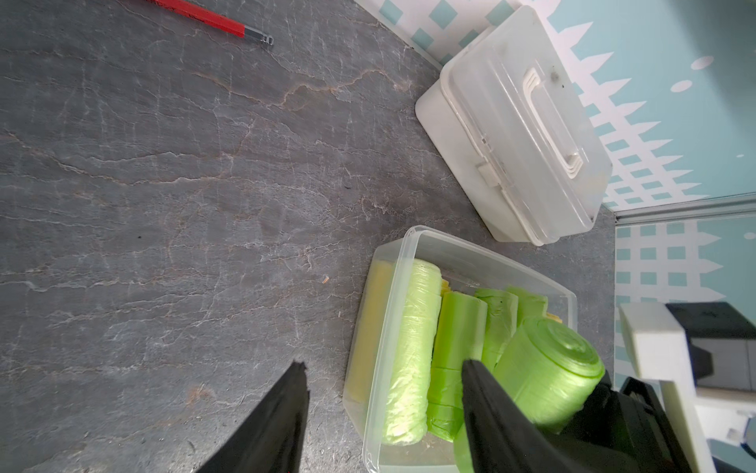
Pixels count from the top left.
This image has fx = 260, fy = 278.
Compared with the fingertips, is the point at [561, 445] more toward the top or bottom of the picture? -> The point at [561, 445] is nearer the bottom of the picture than the fingertips.
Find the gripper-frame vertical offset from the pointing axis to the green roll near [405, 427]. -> Shift 13.7cm down.
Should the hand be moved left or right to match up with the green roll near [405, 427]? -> Hmm, right.
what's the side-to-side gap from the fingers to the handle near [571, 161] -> For the handle near [571, 161]: 23.7cm to the right.
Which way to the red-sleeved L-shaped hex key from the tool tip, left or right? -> I'd say left.
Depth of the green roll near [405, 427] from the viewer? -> Its depth is about 20.9cm.
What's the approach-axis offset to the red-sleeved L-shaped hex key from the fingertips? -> That'd be 25.6cm.
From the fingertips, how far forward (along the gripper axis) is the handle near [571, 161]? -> 26.9cm.
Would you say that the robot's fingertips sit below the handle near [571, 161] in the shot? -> Yes.
